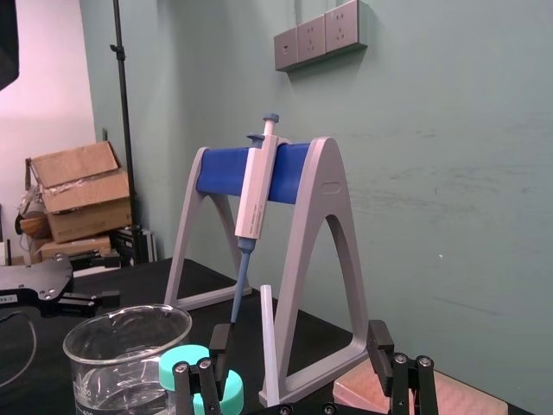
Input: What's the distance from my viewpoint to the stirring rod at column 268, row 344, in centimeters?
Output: Approximately 19.8 cm.
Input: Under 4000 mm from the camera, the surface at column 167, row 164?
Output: yes
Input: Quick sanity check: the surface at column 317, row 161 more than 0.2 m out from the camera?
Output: yes
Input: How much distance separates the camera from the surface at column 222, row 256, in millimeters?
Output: 1291 mm.
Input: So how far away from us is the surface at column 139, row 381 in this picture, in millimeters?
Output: Its depth is about 232 mm.
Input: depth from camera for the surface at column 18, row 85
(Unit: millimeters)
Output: 2142 mm, roughly.
